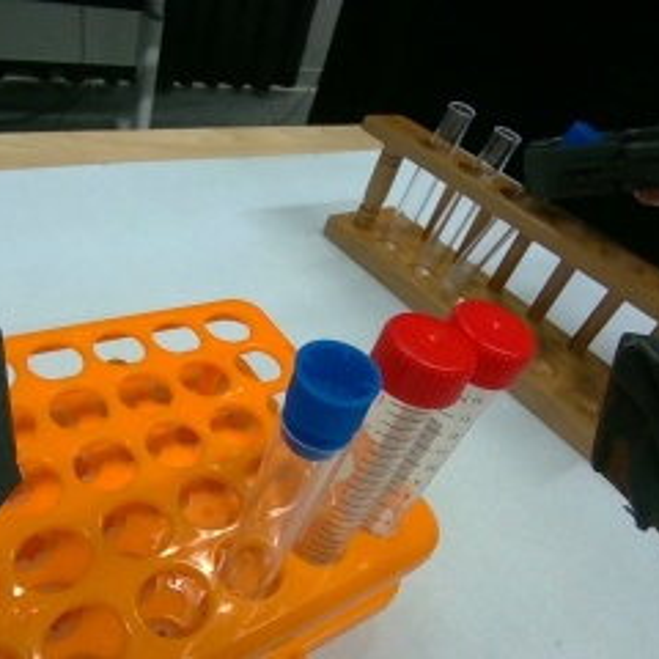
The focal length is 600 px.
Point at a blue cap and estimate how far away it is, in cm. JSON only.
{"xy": [333, 388], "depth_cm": 11.1}
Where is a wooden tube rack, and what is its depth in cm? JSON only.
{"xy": [561, 388], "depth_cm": 31.4}
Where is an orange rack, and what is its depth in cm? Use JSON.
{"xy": [146, 391], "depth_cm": 20.4}
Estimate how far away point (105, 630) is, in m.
0.139
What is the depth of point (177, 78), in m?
2.311
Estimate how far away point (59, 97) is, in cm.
204.1
